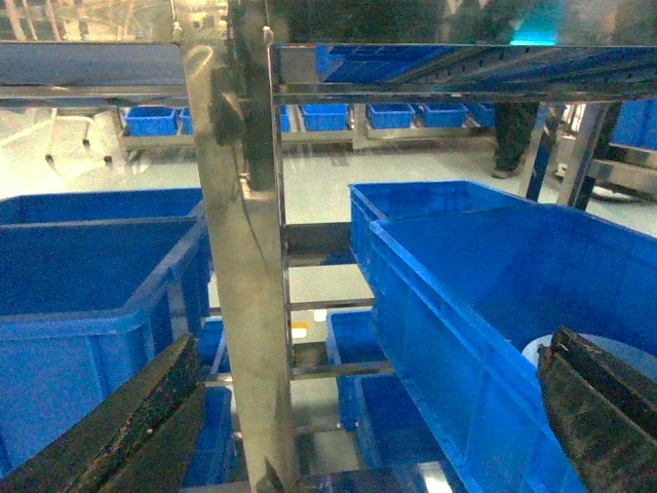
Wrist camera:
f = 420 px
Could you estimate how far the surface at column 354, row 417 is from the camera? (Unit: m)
I'd estimate 0.906 m.
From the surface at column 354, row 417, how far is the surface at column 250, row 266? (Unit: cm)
I'd say 76.5 cm.
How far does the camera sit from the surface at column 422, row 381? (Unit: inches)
18.7 in or so.
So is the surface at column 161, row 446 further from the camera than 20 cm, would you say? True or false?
False
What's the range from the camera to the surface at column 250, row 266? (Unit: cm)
22.9 cm.
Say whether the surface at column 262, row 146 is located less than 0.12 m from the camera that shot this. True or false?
False
